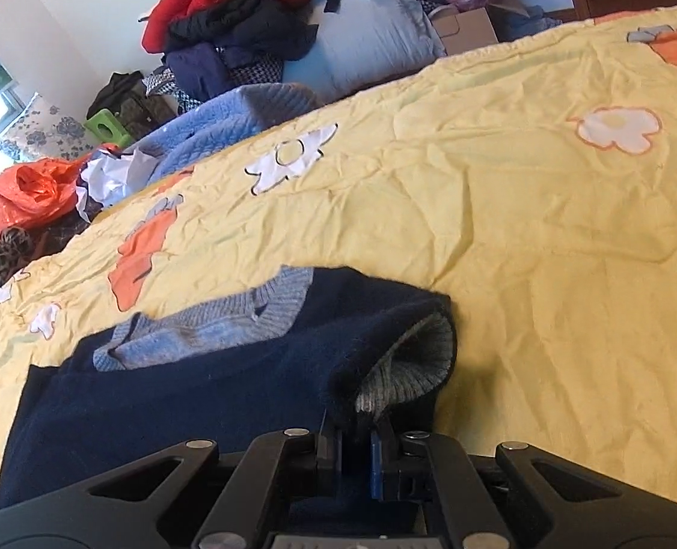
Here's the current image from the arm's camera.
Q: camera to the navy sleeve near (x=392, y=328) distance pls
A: 0.153 m.
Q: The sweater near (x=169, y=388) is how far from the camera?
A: 0.259 m.
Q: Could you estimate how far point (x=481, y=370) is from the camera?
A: 0.183 m.
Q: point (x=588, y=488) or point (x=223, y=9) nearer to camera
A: Point (x=588, y=488).
